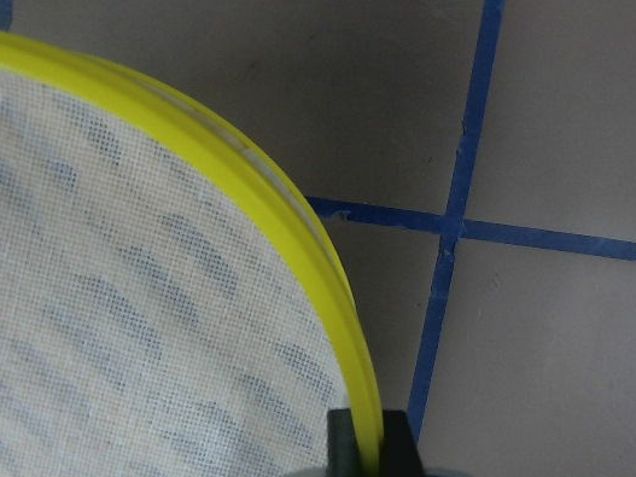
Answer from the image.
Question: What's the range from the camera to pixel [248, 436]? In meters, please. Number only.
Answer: 0.166

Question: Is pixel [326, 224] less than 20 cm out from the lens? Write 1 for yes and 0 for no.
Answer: 0

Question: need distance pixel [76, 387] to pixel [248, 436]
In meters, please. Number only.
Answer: 0.053

